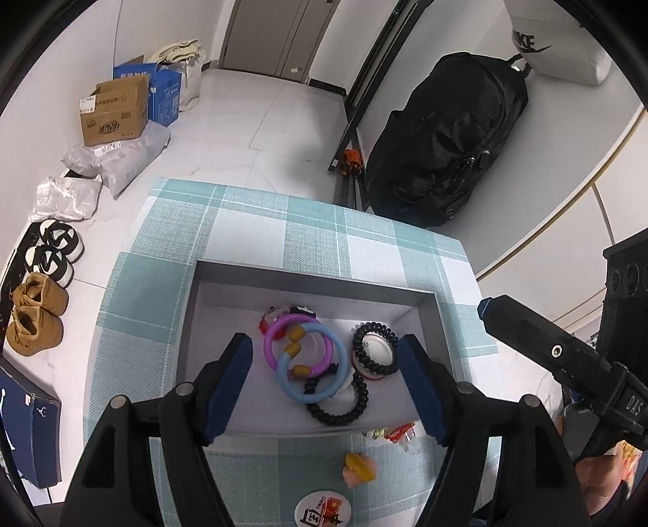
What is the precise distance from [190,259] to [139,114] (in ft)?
2.91

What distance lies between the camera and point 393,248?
0.30 meters

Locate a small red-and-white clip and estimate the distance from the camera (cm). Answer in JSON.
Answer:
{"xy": [395, 431], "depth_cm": 16.8}

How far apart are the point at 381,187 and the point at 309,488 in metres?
0.53

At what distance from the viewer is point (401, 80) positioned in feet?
2.59

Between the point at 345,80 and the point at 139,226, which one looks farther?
the point at 345,80

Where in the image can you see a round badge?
[322, 513]

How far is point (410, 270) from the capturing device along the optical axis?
287 millimetres

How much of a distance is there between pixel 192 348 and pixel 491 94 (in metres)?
0.51

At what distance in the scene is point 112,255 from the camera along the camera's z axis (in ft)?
1.78

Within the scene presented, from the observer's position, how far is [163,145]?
2.568 feet

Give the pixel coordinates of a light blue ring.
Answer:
(314, 365)

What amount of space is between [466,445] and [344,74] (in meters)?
2.50

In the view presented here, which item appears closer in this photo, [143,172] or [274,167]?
[143,172]

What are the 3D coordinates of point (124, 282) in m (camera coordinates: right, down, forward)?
(-0.167, 0.005, 0.161)

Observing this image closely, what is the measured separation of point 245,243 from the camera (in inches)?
9.00

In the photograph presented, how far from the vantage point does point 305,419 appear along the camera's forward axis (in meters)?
0.16

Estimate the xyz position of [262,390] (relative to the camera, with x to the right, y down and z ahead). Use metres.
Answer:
(-0.044, 0.083, 0.164)

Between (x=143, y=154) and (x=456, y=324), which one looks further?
(x=143, y=154)

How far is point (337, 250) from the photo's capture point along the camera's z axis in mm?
265

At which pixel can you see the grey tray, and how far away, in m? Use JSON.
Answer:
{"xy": [218, 308], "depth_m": 0.183}

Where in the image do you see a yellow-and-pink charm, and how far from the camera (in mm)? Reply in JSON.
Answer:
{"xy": [360, 468], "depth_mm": 134}

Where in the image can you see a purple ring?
[275, 337]
